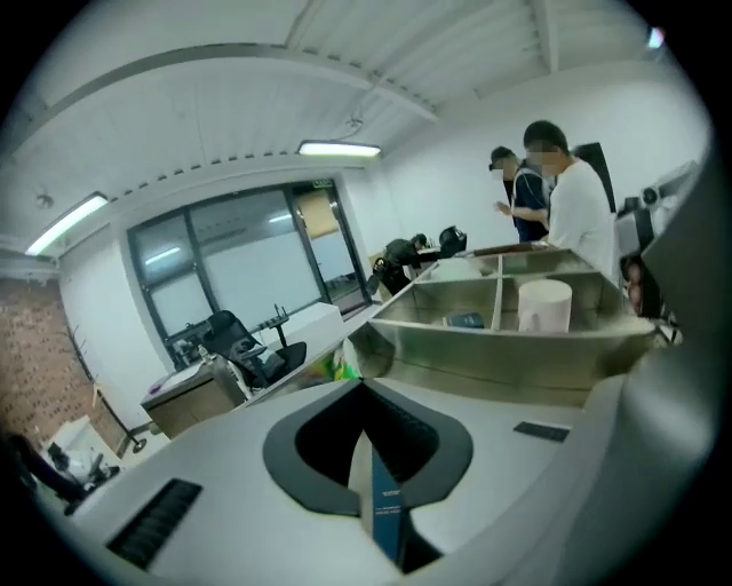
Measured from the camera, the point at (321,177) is 3.04 metres away.
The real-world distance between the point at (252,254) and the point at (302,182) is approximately 1.65 metres.
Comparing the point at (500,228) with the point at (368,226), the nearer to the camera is the point at (500,228).
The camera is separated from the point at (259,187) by 2.36 metres.
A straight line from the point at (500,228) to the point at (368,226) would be 2.51 metres long.
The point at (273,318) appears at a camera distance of 2.57 metres.
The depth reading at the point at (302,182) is 2.83 metres.
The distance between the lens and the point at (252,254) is 2.36 metres.
